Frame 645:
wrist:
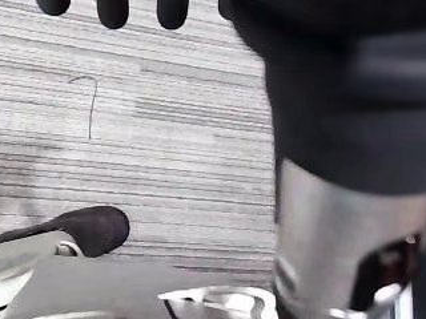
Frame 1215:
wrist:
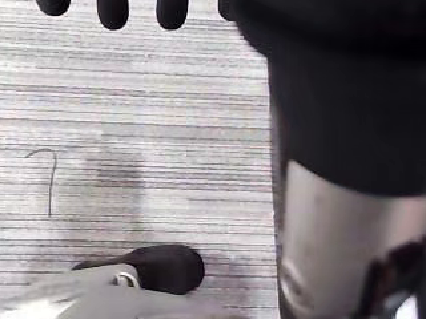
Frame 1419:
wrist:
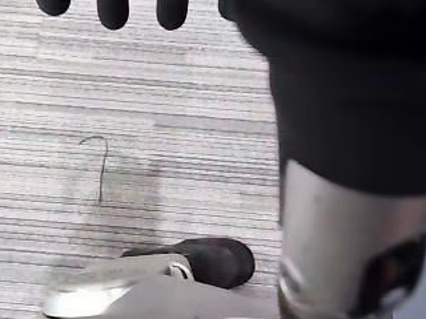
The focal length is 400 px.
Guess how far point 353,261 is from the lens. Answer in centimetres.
About 8.5 centimetres
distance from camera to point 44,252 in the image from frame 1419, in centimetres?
About 55.0 centimetres
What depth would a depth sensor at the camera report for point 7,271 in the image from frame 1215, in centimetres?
About 53.4 centimetres
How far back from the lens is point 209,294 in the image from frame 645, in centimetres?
About 16.5 centimetres
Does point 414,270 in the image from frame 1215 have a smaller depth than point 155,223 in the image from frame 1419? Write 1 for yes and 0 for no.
1
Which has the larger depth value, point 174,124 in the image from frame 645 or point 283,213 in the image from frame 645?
Point 174,124 in the image from frame 645
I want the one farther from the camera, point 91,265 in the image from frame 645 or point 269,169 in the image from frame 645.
Point 269,169 in the image from frame 645
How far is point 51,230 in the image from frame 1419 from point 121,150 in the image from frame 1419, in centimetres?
About 15.0 centimetres
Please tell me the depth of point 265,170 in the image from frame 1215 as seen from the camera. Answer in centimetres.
About 63.1 centimetres
